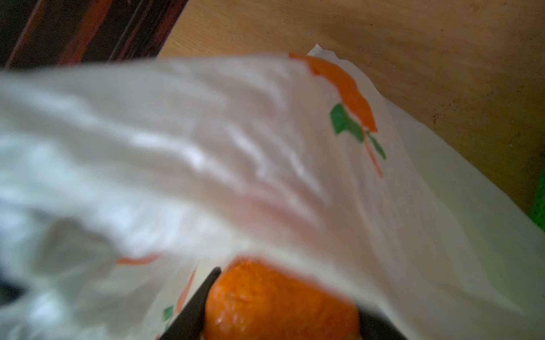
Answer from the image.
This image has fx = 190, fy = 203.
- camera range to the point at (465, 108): 21.6 cm
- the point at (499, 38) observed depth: 21.5 cm
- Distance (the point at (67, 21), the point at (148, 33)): 14.0 cm
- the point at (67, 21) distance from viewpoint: 36.2 cm
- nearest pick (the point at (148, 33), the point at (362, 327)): the point at (362, 327)
